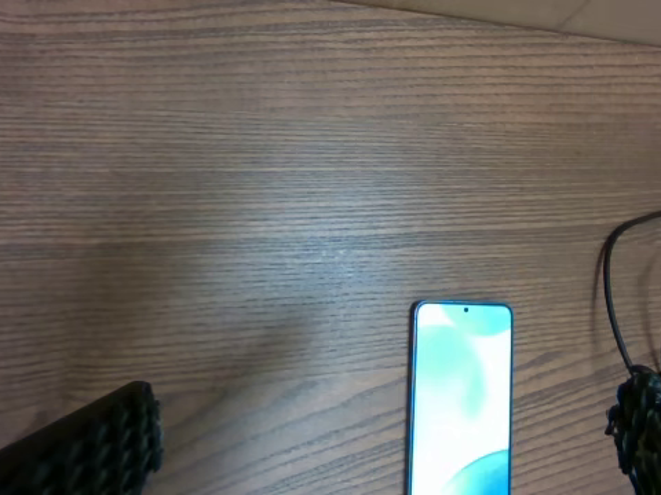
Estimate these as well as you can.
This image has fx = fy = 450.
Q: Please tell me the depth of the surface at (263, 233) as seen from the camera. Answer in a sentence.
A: Along the camera's viewing axis, the surface at (263, 233) is 28.8 cm out.
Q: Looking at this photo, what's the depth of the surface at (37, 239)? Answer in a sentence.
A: The surface at (37, 239) appears at a camera distance of 26.3 cm.
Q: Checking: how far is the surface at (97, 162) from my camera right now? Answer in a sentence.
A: In this image, the depth of the surface at (97, 162) is roughly 27.3 cm.
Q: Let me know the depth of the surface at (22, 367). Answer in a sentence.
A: The z-distance from the camera to the surface at (22, 367) is 25.7 cm.
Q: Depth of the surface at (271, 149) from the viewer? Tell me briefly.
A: The camera depth at the surface at (271, 149) is 29.4 cm.
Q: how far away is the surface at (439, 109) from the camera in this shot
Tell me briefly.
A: The surface at (439, 109) is at a depth of 32.0 cm.
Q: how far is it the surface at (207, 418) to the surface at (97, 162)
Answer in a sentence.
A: The surface at (97, 162) lies at a distance from the surface at (207, 418) of about 16.3 cm.
